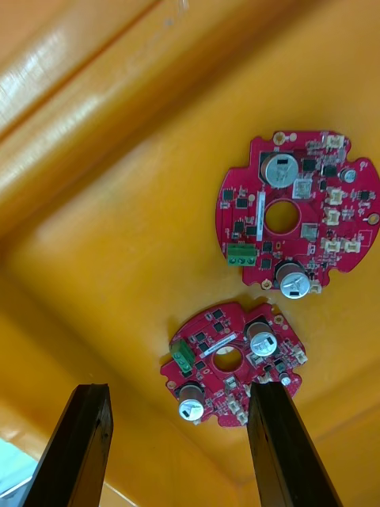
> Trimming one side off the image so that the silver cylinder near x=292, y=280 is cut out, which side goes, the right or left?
right
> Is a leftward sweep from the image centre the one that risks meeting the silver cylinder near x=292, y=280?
no
